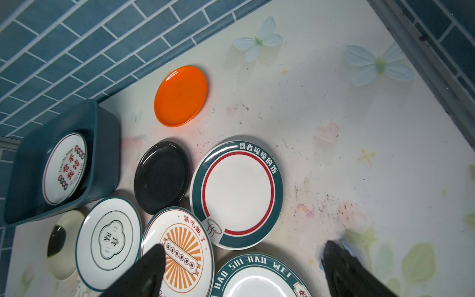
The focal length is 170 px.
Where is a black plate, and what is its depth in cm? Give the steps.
Location: (162, 173)
Endpoints: (151, 147), (170, 206)
Apparent size = √((170 − 151)² + (206 − 147)²) = 62 px
Real size ≈ 14.3 cm
Distance = focal length × real size / apparent size = 170 × 14.3 / 62 = 39.2 cm
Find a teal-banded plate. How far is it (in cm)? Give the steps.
Location: (236, 195)
Endpoints: (211, 149), (264, 236)
Apparent size = √((264 − 211)² + (236 − 149)²) = 102 px
Real size ≈ 18.1 cm
Distance = focal length × real size / apparent size = 170 × 18.1 / 102 = 30.2 cm
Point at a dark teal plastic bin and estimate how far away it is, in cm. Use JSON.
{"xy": [88, 120], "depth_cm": 49.2}
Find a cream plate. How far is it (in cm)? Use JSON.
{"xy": [65, 166], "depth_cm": 49.2}
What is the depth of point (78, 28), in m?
0.384
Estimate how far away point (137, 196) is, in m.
0.375
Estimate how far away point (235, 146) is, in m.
0.330
